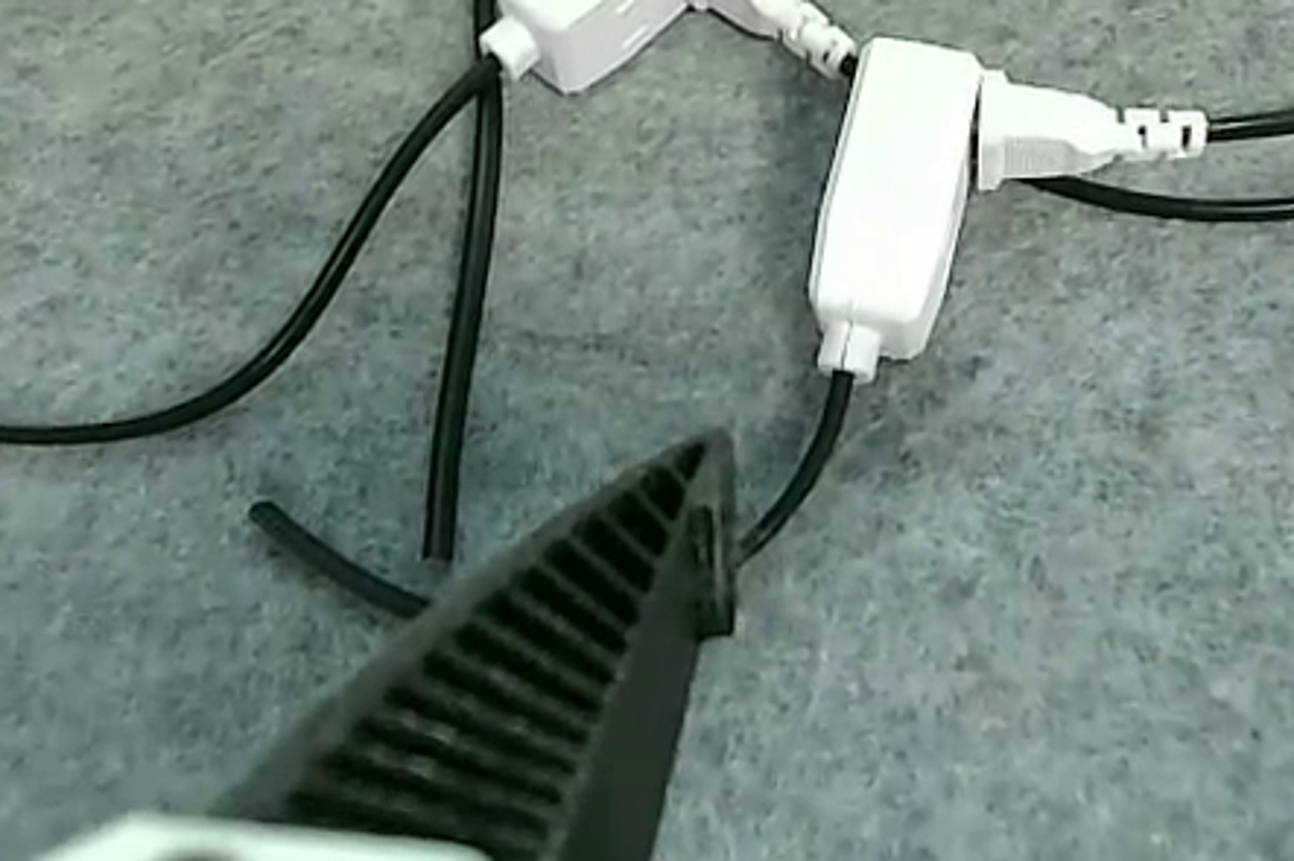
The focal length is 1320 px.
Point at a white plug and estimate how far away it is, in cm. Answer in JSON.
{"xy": [895, 205], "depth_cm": 20.6}
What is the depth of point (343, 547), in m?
0.219
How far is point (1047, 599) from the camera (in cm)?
20.1
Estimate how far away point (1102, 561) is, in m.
0.203
